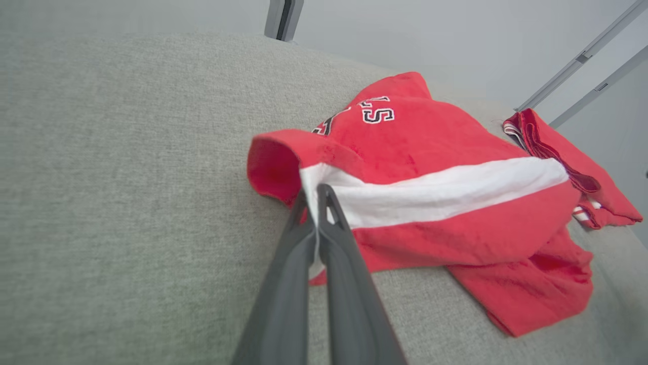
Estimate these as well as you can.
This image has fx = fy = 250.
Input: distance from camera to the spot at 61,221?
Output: about 0.101 meters
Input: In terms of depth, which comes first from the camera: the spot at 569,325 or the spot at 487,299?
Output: the spot at 487,299
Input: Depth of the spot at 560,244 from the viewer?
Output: about 0.165 meters
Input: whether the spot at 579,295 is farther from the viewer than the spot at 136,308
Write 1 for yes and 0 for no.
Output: 1
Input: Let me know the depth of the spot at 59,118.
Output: about 0.129 meters
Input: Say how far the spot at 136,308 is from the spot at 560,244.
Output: about 0.248 meters
